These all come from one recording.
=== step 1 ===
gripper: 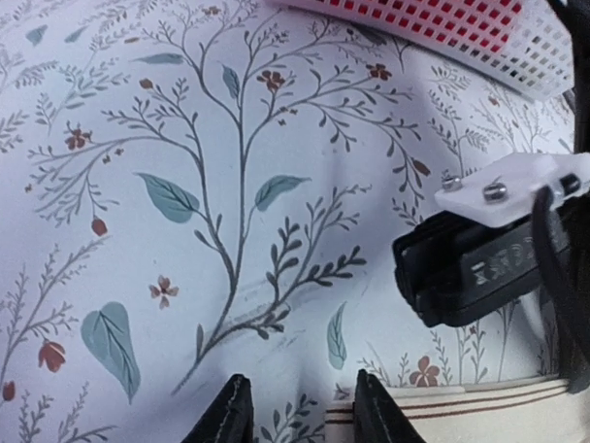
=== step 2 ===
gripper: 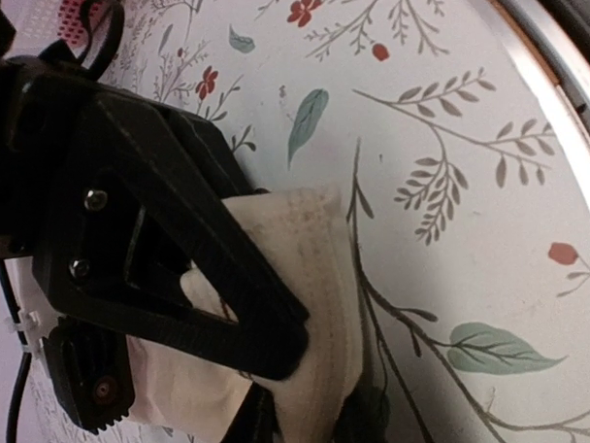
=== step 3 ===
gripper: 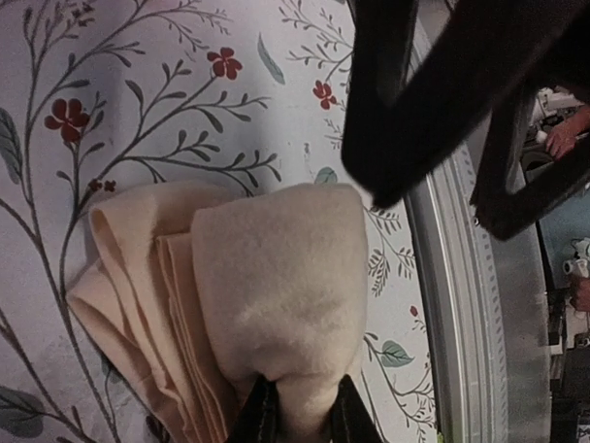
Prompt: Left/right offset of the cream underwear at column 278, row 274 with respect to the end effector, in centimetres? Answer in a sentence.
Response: With respect to the gripper tips, the lateral displacement of the cream underwear at column 278, row 274 is 0.6 centimeters left.

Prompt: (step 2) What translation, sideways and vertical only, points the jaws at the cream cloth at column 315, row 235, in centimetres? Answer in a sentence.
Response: The in-plane displacement between the gripper axis and the cream cloth at column 315, row 235 amounts to 0.3 centimeters right and 5.0 centimeters up.

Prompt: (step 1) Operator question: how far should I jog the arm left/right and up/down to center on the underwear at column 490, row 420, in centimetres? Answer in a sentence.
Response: To center the underwear at column 490, row 420 on the tool axis, the gripper moves 7.6 centimeters right and 3.1 centimeters down.

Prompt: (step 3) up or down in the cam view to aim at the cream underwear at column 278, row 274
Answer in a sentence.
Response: In the camera picture, the vertical way to aim at the cream underwear at column 278, row 274 is up.

